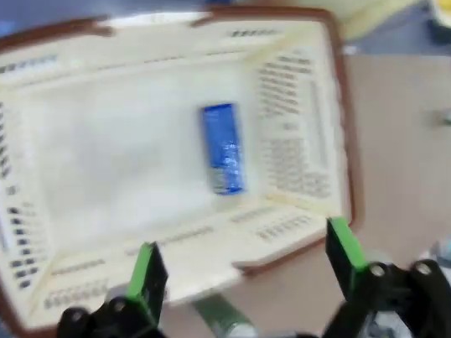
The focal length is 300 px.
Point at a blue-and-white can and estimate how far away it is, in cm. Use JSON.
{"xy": [223, 148], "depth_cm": 44.6}
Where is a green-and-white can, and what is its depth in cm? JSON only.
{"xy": [223, 319], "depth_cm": 37.4}
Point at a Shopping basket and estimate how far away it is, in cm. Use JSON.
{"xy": [340, 107], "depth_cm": 31.5}
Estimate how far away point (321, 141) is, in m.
0.355
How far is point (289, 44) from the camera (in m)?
0.372
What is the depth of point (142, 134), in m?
0.422
